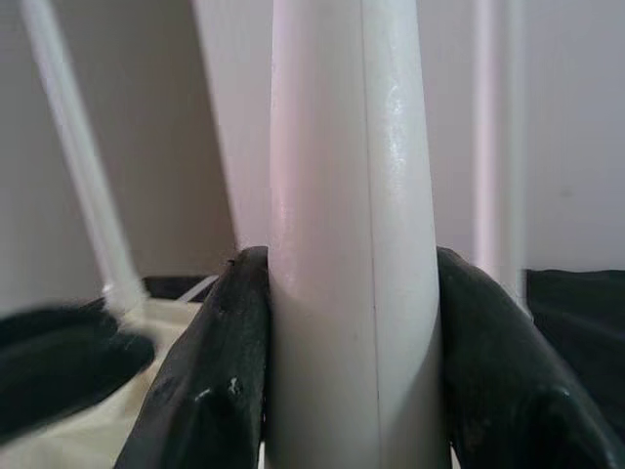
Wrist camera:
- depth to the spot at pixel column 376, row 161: 6.7 cm.
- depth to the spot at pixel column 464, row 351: 6.2 cm.
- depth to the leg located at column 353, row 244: 6.5 cm.
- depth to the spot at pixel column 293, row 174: 7.0 cm.
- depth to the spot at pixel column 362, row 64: 6.8 cm.
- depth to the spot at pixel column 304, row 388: 6.5 cm.
